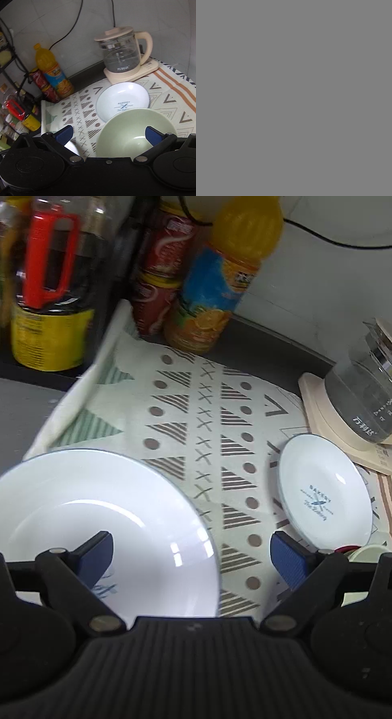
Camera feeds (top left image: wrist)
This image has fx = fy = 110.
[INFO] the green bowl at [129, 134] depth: 9.4 in
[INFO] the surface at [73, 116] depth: 16.2 in
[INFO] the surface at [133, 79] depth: 16.0 in
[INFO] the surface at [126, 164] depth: 2.0 in
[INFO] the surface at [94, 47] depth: 19.4 in
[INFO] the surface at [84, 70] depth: 21.2 in
